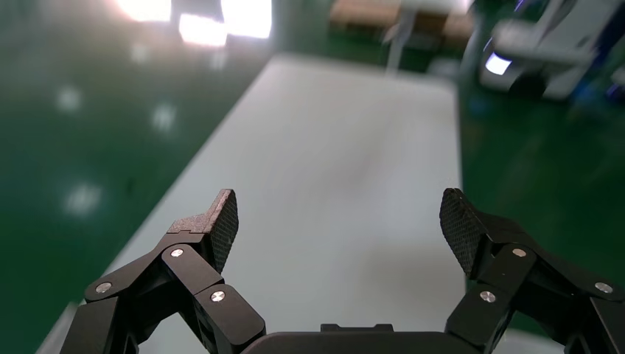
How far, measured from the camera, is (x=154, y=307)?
10.1cm

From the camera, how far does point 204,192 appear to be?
545mm

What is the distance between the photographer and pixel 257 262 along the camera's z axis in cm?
48.1

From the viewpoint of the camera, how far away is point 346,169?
2.014 ft

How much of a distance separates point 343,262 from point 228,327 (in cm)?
43.6

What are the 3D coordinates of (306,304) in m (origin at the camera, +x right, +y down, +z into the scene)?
(-0.010, 0.175, 0.454)

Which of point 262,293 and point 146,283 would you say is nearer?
point 146,283

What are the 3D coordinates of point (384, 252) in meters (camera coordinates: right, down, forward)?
(0.114, 0.116, 0.517)

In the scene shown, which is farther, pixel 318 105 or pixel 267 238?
pixel 318 105

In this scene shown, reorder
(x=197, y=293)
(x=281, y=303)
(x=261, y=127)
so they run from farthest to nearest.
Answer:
(x=261, y=127), (x=281, y=303), (x=197, y=293)

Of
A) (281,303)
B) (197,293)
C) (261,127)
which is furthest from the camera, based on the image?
(261,127)

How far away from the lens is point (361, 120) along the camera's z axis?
0.704m

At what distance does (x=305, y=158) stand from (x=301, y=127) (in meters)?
0.082

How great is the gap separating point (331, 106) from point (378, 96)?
0.130 metres

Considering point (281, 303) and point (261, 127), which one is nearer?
point (281, 303)

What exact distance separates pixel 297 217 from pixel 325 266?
3.72 inches

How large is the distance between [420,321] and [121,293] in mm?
457

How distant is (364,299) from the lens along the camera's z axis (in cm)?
46.8

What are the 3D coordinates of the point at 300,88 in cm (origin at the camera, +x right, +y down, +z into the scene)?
(-3.0, -21.4, 74.7)

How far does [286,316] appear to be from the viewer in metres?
0.441

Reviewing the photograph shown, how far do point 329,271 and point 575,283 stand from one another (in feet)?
1.351

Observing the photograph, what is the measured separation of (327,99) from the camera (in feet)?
2.412

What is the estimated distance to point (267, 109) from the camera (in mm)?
692
